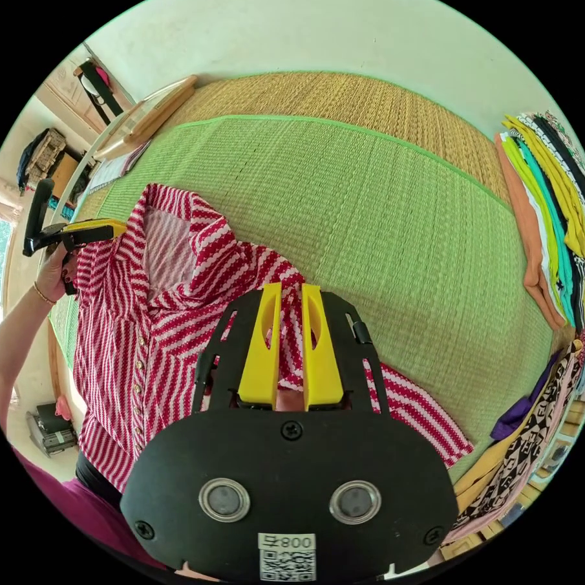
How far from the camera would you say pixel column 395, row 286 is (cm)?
around 22.6 cm
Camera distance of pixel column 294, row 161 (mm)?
around 270 mm
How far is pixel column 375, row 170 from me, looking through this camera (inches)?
around 9.9 in
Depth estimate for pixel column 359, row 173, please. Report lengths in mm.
around 254 mm
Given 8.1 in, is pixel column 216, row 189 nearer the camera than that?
no
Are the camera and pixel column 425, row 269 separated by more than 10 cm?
yes
